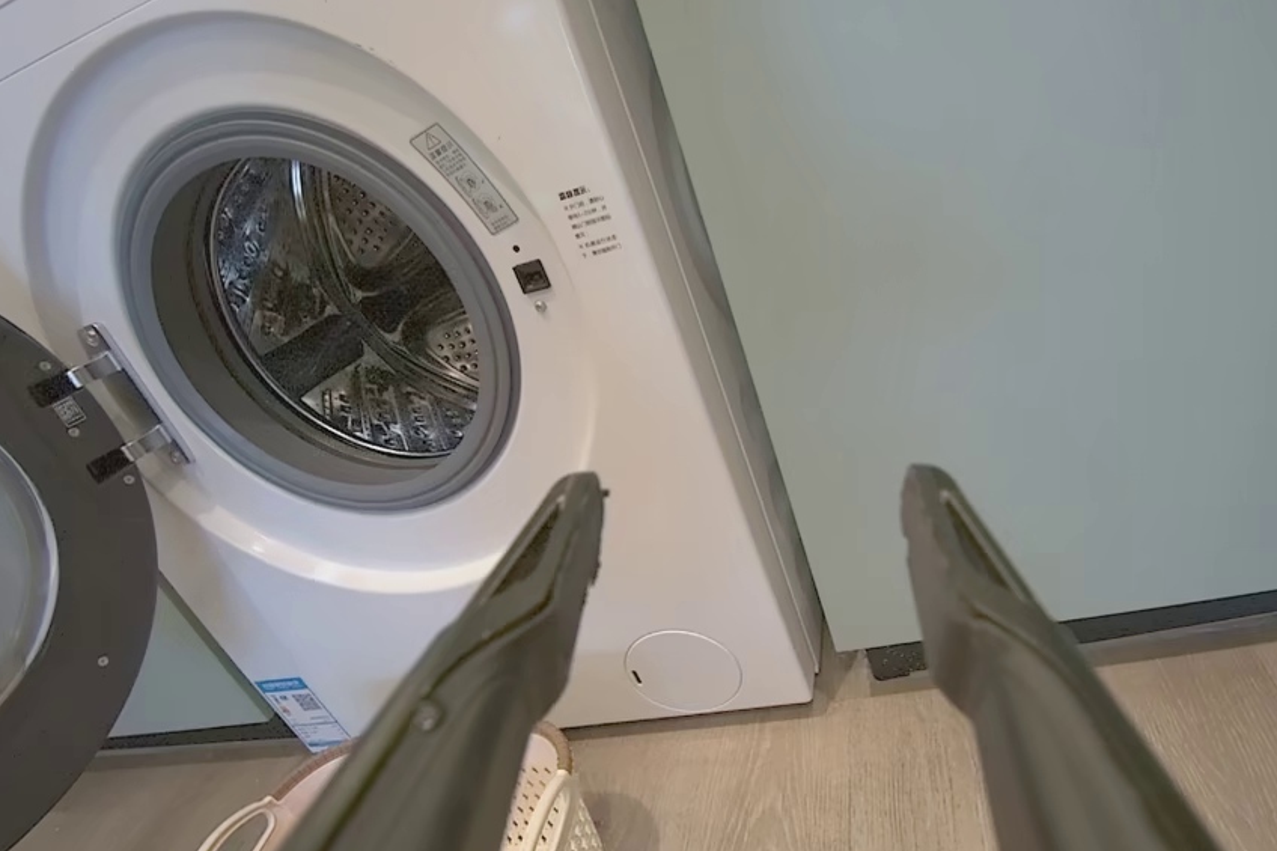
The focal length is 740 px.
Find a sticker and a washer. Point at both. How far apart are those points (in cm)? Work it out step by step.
Sticker: pixel (435, 143), depth ~ 49.8 cm
Washer: pixel (241, 83), depth ~ 49.0 cm
Difference across the image ~ 13.8 cm
Depth difference = 49.8 - 49.0 = 0.8 cm
Distance = sqrt(difference across the image**2 + depth difference**2) = sqrt(13.8**2 + 0.8**2) = 13.8 cm
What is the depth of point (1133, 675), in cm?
66.0
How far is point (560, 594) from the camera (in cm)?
8.2
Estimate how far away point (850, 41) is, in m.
0.439
